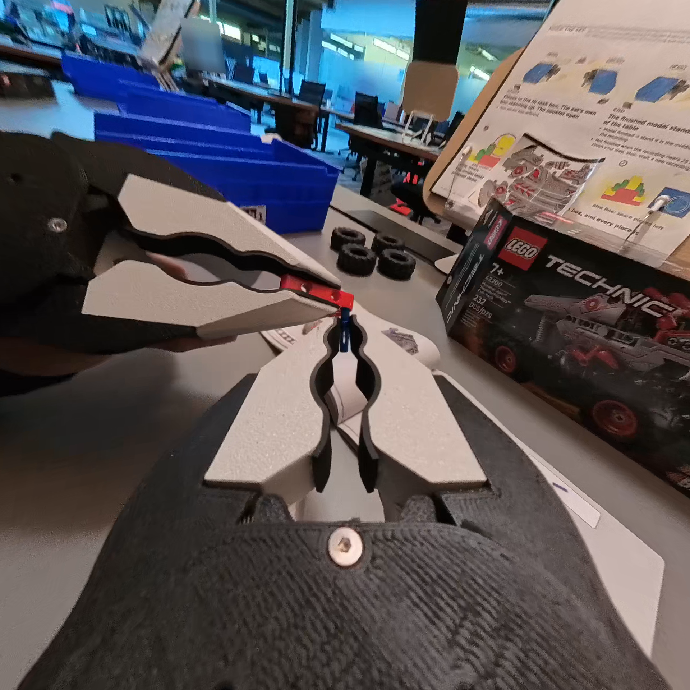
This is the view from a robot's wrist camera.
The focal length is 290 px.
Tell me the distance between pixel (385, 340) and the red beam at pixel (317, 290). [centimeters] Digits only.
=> 4.9
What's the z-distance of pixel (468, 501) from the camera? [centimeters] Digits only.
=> 6.0
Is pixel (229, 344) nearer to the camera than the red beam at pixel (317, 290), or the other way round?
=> red beam at pixel (317, 290)
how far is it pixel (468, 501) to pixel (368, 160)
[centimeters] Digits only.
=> 271.1
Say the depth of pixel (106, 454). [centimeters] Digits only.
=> 17.0
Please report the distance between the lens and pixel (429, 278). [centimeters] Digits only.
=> 46.4
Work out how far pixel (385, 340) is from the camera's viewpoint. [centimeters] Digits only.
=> 11.2
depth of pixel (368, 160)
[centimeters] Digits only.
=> 231.1
